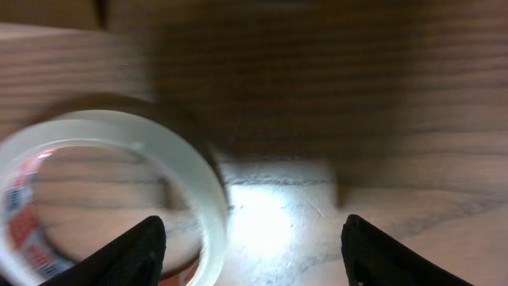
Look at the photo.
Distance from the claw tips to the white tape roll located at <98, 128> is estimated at 2.6 inches.
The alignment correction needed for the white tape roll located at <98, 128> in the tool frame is 2.0 inches left and 1.6 inches up.
